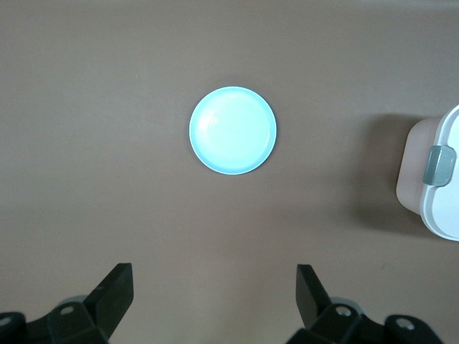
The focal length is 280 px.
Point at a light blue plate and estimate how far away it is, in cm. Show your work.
Position in the image: (233, 129)
Edge pixels: (189, 130), (276, 130)
Size in pixels = 276 - 189 = 87 px
Real size ≈ 18.6 cm
Distance = focal length × real size / size in pixels = 280 × 18.6 / 87 = 59.9 cm
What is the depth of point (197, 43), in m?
0.590
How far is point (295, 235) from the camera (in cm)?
63.2
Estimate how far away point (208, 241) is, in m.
0.643
